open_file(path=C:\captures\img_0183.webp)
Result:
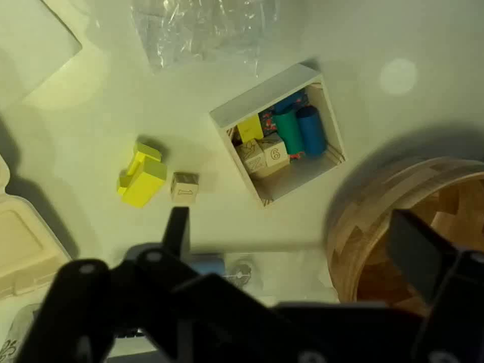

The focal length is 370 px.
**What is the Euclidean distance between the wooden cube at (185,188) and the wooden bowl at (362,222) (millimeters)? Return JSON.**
{"estimate_mm": 225}

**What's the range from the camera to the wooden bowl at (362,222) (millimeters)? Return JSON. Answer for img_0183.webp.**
{"estimate_mm": 464}

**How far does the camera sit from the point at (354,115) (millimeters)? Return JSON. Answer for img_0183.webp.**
{"estimate_mm": 534}

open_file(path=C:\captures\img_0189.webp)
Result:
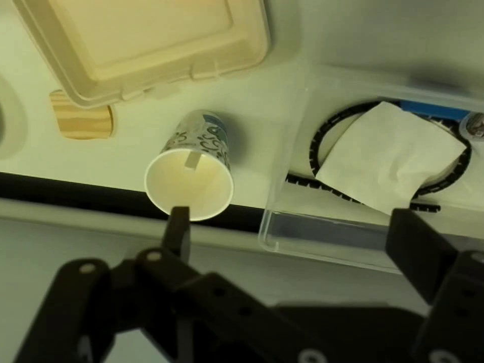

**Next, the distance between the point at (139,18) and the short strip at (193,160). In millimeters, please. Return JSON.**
{"estimate_mm": 159}

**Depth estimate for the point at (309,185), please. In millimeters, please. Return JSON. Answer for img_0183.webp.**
{"estimate_mm": 570}

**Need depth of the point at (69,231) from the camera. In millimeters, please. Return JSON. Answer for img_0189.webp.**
{"estimate_mm": 548}

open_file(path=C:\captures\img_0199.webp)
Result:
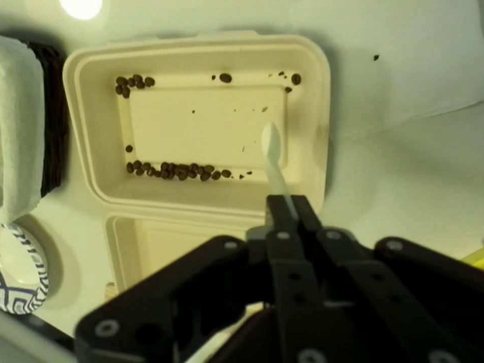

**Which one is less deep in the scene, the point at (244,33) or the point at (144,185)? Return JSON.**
{"estimate": "point at (244,33)"}

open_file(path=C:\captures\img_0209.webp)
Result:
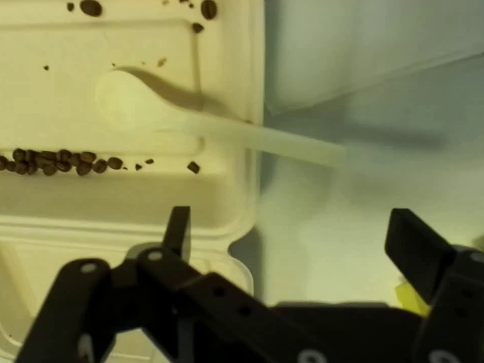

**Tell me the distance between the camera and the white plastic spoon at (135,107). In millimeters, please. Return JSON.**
{"estimate_mm": 216}

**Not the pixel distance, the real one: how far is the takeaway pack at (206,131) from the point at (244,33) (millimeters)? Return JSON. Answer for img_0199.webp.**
{"estimate_mm": 106}

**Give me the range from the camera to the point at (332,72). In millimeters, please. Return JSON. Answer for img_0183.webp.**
{"estimate_mm": 491}

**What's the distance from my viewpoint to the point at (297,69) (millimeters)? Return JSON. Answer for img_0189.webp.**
{"estimate_mm": 409}

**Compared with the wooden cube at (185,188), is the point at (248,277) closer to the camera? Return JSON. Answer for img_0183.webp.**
{"estimate": false}

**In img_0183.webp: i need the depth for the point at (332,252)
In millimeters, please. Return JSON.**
{"estimate_mm": 512}

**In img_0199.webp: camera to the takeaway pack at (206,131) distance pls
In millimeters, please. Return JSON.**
{"estimate_mm": 360}

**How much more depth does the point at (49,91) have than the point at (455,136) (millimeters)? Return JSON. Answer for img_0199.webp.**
{"estimate_mm": 61}

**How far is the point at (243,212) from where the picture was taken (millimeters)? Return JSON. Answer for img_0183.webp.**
{"estimate_mm": 558}

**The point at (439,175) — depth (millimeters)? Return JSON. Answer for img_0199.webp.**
{"estimate_mm": 318}

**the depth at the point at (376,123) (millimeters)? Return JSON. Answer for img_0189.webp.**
{"estimate_mm": 433}

